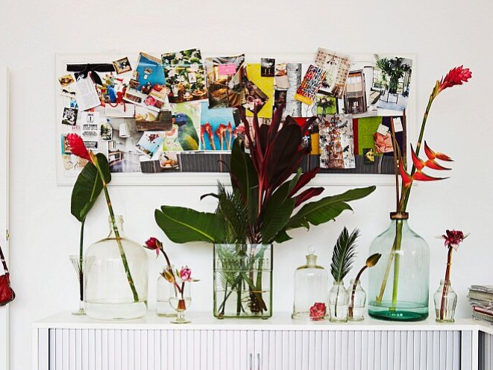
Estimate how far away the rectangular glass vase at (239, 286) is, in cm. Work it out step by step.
Opposite edges: (240, 244), (240, 318)
Physical span ≈ 32.1 cm
Span in the image = 318 − 244 = 74 px
Focal length ≈ 630 px
Depth = focal length × physical span ÷ span in the image = 630 × 32.1 ÷ 74 = 273.3 cm
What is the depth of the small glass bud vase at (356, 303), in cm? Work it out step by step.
Opposite edges: (359, 281), (357, 321)
Physical span ≈ 17.4 cm
Span in the image = √((359 − 357)² + (321 − 281)²) = 40 px
Depth = focal length × physical span ÷ span in the image = 630 × 17.4 ÷ 40 = 274.1 cm
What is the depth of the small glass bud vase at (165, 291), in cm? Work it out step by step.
Opposite edges: (162, 271), (163, 316)
Physical span ≈ 20.7 cm
Span in the image = √((163 − 162)² + (316 − 271)²) = 45 px
Depth = focal length × physical span ÷ span in the image = 630 × 20.7 ÷ 45 = 289.8 cm
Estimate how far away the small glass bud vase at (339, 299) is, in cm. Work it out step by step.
Opposite edges: (342, 281), (340, 322)
Physical span ≈ 17.6 cm
Span in the image = √((342 − 340)² + (322 − 281)²) = 41 px
Depth = focal length × physical span ÷ span in the image = 630 × 17.6 ÷ 41 = 270.4 cm
